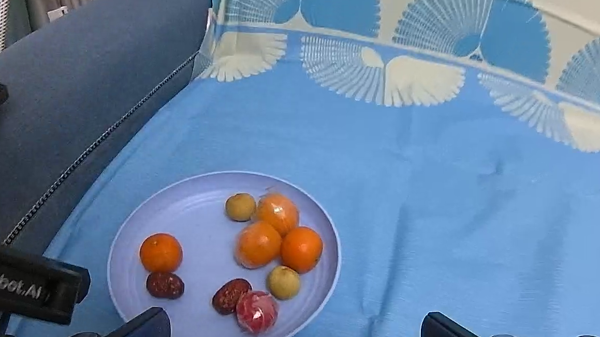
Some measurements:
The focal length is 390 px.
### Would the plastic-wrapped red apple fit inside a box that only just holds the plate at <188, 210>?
yes

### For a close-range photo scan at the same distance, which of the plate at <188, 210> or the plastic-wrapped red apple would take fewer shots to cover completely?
the plastic-wrapped red apple

